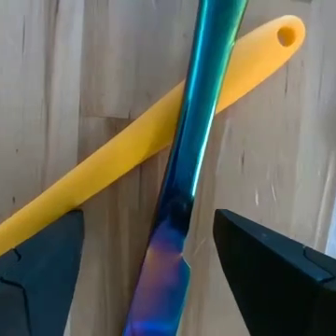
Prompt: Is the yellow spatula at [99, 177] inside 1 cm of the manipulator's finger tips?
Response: No.

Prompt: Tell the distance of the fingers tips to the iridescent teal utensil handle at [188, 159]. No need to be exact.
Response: Approximately 3 cm.

